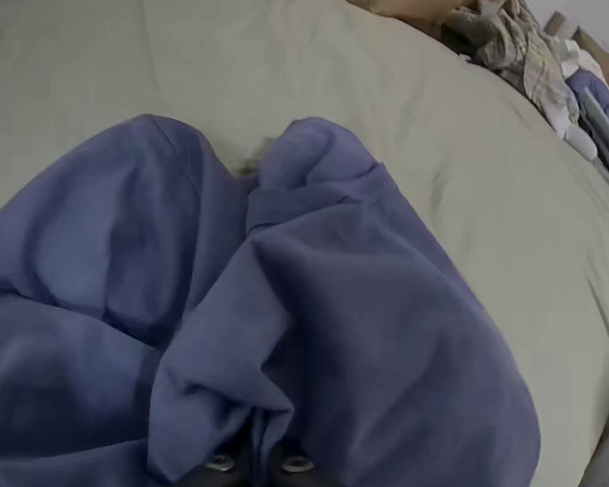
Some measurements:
how far the surface at x=15, y=146 from the surface at x=182, y=259
~16.4 cm
Identify the one closer to the camera: the surface at x=179, y=136 or the surface at x=103, y=66.
The surface at x=179, y=136
How far from the camera would you say the surface at x=113, y=64 is?
~24.5 cm
